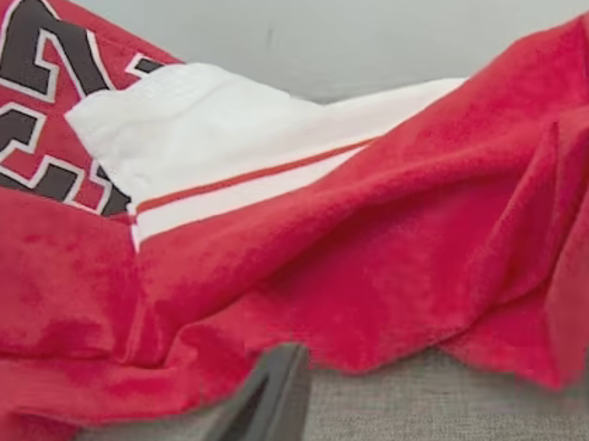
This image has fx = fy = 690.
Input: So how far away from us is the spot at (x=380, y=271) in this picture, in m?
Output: 0.231 m.
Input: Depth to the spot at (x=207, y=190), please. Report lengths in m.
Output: 0.264 m from the camera.
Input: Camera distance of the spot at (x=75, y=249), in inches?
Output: It's about 10.7 in away.
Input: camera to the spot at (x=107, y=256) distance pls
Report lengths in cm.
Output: Somewhere near 27.0 cm.
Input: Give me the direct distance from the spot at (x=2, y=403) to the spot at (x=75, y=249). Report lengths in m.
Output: That's roughly 0.062 m.
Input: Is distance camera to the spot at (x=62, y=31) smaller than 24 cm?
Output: No
